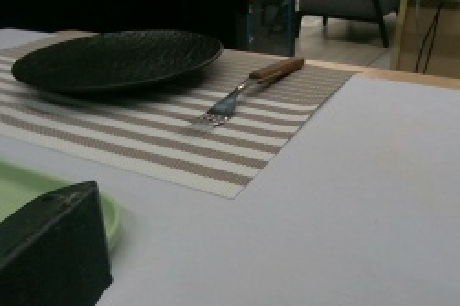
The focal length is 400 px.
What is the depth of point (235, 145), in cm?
29.2
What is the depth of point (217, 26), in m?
1.528
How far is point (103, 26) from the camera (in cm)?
119.3
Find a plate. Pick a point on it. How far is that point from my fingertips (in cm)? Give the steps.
Where the fingertips would meet: pixel (302, 226), depth ≈ 11.2 cm
Plate: pixel (116, 57), depth ≈ 44.9 cm
Ahead = object depth - fingertip depth = 44.9 - 11.2 = 33.7 cm
Right of the fingertips ≈ -18.3 cm
Down from the fingertips ≈ -17.1 cm
Straight-line distance = √(ahead² + right² + down²) = √(33.7² + (-18.3)² + (-17.1)²) = 42.0 cm
